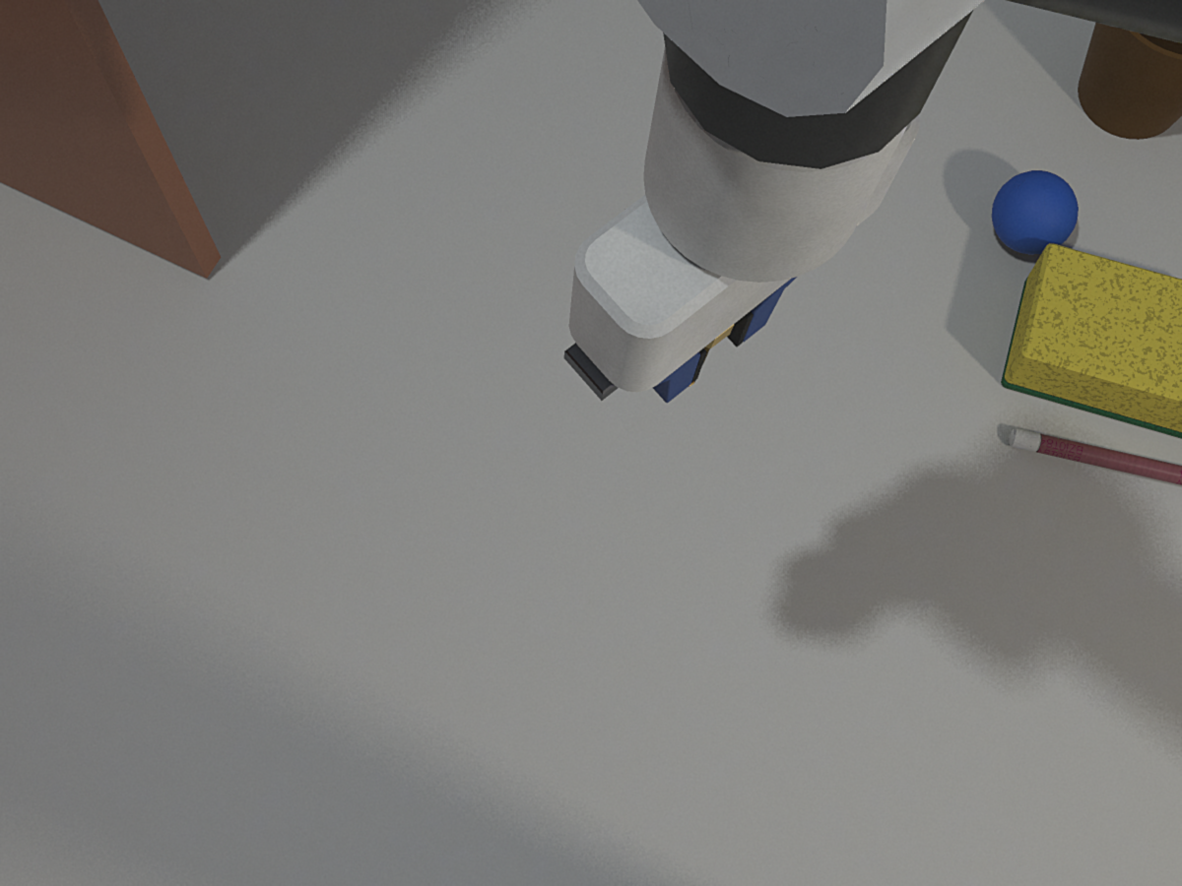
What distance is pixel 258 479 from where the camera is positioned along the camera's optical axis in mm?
719

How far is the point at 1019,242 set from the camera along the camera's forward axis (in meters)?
0.743

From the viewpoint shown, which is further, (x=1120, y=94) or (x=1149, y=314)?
(x=1120, y=94)

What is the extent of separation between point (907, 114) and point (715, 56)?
2.18 inches

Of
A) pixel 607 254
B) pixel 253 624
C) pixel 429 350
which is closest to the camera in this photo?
pixel 607 254

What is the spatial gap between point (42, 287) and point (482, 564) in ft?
0.901

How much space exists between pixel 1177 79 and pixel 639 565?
36.0 cm

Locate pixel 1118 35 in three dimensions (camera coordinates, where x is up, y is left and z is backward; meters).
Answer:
(0.202, -0.262, -0.725)

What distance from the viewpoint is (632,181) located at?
78.1 centimetres

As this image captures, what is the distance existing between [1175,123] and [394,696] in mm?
517

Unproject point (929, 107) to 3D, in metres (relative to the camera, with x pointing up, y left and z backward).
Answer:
(0.184, -0.185, -0.799)

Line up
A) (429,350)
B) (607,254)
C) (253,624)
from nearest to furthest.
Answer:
1. (607,254)
2. (253,624)
3. (429,350)

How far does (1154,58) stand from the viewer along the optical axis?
2.349 feet

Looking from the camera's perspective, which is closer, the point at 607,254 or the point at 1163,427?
the point at 607,254

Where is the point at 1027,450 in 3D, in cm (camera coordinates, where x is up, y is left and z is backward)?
(-0.4, -21.6, -72.3)

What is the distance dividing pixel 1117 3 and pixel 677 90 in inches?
4.34

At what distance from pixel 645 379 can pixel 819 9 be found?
159 millimetres

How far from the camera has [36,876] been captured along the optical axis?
650 mm

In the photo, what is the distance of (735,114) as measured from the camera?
25.8 cm

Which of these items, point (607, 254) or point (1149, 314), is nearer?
point (607, 254)

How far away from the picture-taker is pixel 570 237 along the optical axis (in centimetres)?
76.9

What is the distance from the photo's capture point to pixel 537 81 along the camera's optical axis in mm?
804

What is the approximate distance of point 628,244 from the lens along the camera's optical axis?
323mm
